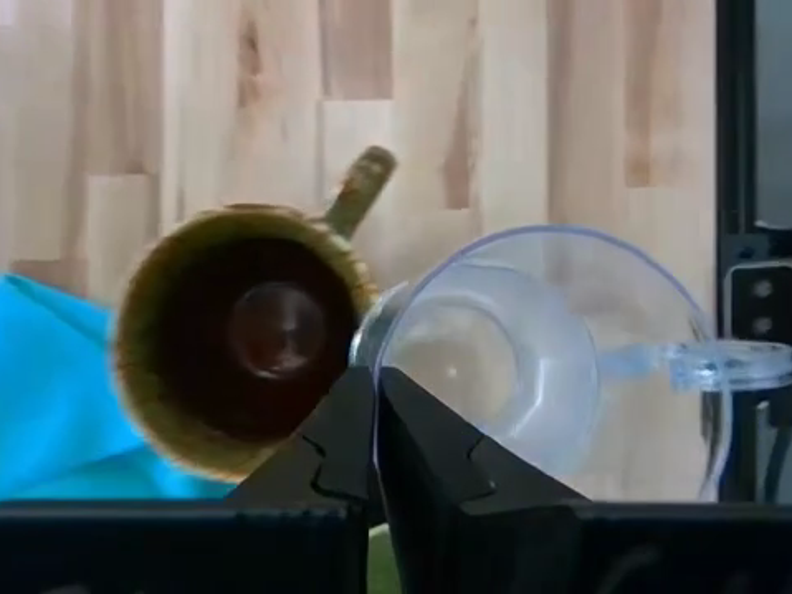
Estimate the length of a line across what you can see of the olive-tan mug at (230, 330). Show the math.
Real size ≈ 14.4 cm
Edges: (142, 433), (386, 149)
Apparent size = √((386 − 142)² + (433 − 149)²) = 374 px
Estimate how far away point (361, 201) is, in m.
0.208
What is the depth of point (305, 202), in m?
0.313
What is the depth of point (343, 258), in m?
0.198
